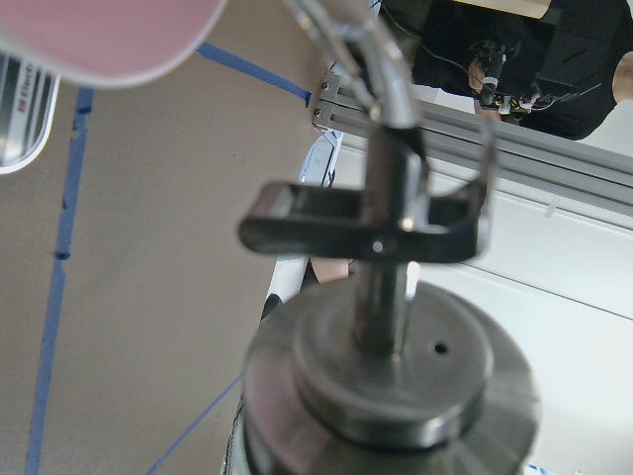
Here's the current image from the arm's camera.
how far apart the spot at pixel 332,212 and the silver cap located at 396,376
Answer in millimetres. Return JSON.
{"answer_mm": 56}
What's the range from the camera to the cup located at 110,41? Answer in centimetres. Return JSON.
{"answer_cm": 7.3}
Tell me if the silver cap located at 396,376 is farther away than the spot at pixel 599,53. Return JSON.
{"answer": false}
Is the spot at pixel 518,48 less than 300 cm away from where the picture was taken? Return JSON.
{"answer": true}
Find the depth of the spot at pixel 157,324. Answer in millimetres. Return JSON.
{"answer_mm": 374}
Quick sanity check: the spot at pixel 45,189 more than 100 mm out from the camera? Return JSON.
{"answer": true}
